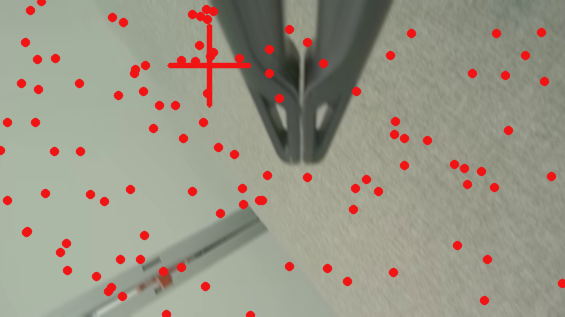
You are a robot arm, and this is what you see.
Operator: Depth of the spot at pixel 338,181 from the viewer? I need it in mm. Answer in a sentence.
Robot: Its depth is about 277 mm.
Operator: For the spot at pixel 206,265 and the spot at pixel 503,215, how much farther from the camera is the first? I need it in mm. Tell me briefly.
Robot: 559 mm farther.
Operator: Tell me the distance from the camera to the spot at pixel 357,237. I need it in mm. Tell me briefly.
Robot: 289 mm.
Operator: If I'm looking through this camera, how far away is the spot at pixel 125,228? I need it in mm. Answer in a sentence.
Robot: It's roughly 763 mm from the lens.
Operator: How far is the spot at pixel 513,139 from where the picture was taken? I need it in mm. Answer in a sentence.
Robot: The depth is 159 mm.
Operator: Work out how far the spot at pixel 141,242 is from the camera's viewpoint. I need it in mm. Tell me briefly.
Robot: 750 mm, roughly.
